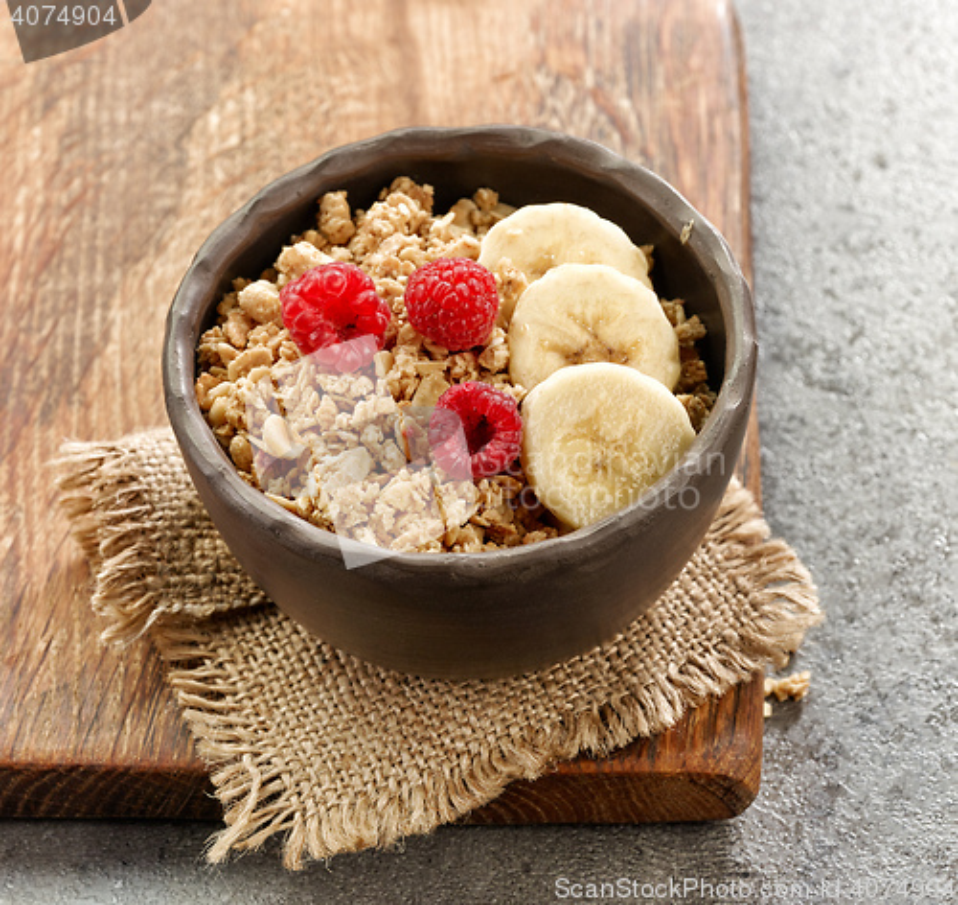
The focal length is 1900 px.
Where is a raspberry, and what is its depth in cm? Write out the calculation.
Location: (336, 315)
Endpoints: (294, 280), (374, 353)
Span in the image = √((374 − 294)² + (353 − 280)²) = 108 px
Real span ≈ 2.2 cm
Depth = focal length × real span ÷ span in the image = 1900 × 2.2 ÷ 108 = 38.7 cm
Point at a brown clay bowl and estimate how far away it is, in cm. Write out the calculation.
Location: (502, 581)
Endpoints: (416, 668), (543, 133)
Span in the image = √((543 − 416)² + (668 − 133)²) = 550 px
Real span ≈ 11.0 cm
Depth = focal length × real span ÷ span in the image = 1900 × 11.0 ÷ 550 = 38.0 cm
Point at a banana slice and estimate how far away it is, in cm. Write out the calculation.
Location: (560, 242)
Endpoints: (483, 236), (642, 252)
Span in the image = √((642 − 483)² + (252 − 236)²) = 160 px
Real span ≈ 3.5 cm
Depth = focal length × real span ÷ span in the image = 1900 × 3.5 ÷ 160 = 41.6 cm
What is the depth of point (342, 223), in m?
0.418
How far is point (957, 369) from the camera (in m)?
0.515
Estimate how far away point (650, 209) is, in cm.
41.4
